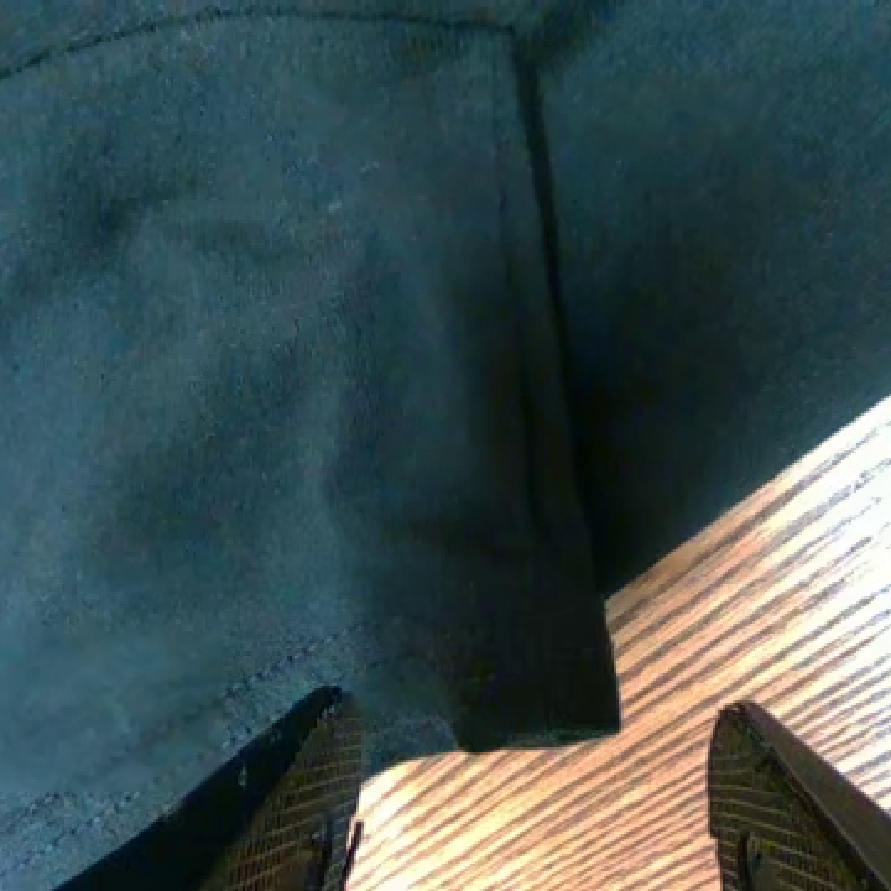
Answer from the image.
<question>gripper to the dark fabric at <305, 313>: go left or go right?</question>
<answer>Left.</answer>
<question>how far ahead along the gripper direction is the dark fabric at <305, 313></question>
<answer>0.030 meters.</answer>
